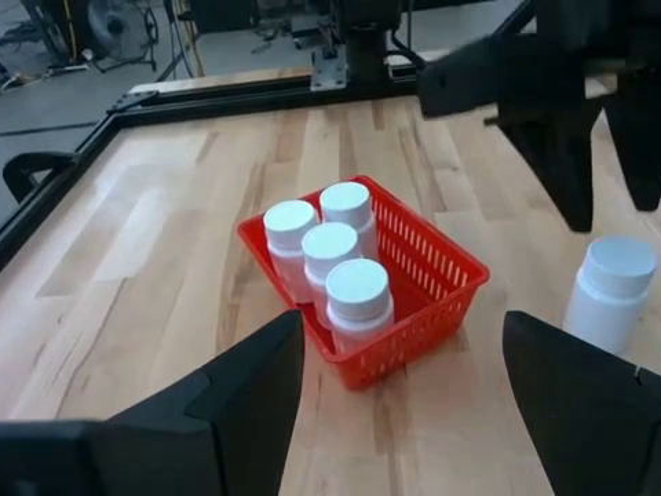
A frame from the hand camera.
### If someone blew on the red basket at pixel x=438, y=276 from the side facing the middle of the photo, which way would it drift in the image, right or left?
Right

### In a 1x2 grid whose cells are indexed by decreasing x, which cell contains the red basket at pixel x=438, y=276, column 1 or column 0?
Column 0

